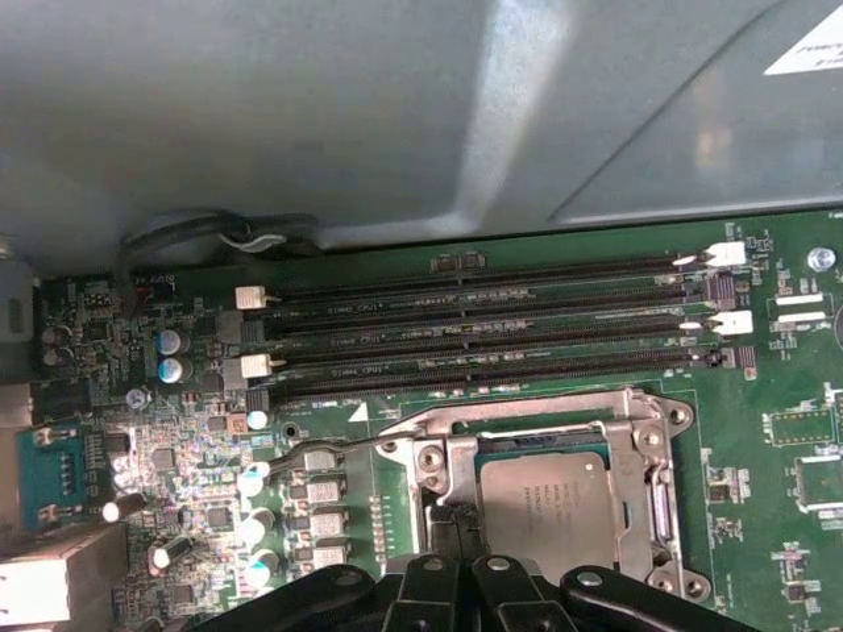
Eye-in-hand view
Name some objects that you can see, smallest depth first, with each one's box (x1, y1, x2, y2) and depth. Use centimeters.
- black cable: [113, 209, 317, 319]; 13.7 cm
- silver cylindrical capacitor: [151, 536, 192, 570]; 15.8 cm
- silver cylindrical capacitor: [244, 549, 281, 590]; 16.1 cm
- silver cylindrical capacitor: [240, 508, 275, 548]; 16.1 cm
- silver cylindrical capacitor: [101, 492, 146, 523]; 16.2 cm
- metal CPU socket bracket: [377, 388, 711, 602]; 16.2 cm
- silver cylindrical capacitor: [158, 358, 192, 384]; 16.4 cm
- silver cylindrical capacitor: [155, 329, 190, 356]; 16.4 cm
- black RAM slot: [265, 286, 702, 340]; 16.6 cm
- black RAM slot: [283, 317, 682, 371]; 16.6 cm
- silver cylindrical capacitor: [42, 348, 75, 367]; 16.7 cm
- black RAM slot: [270, 348, 723, 406]; 16.8 cm
- black RAM slot: [273, 284, 705, 324]; 16.8 cm
- black RAM slot: [278, 254, 694, 304]; 16.9 cm
- silver cylindrical capacitor: [41, 325, 72, 346]; 16.9 cm
- green motherboard: [18, 211, 843, 632]; 17.0 cm

